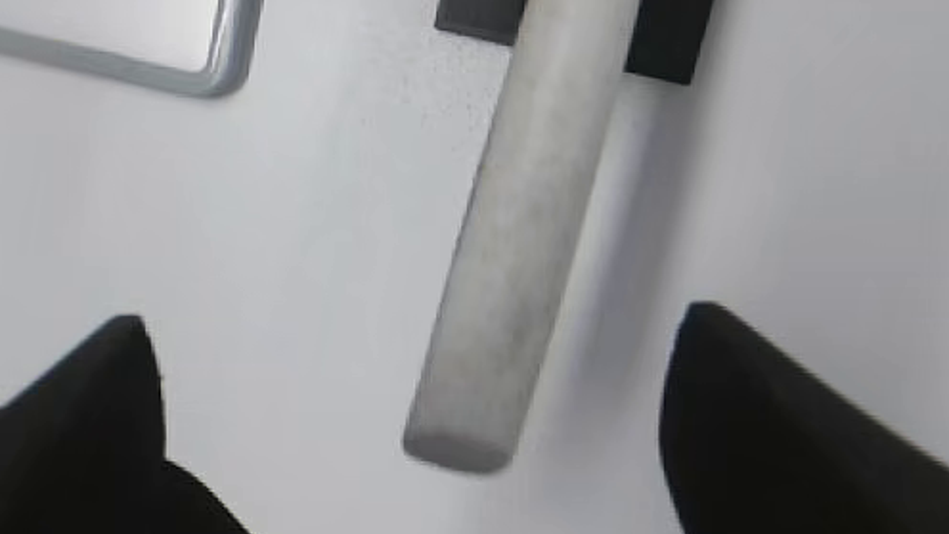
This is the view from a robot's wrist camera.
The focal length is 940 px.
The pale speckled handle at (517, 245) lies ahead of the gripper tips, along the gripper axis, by 0.03m.
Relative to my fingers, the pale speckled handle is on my right.
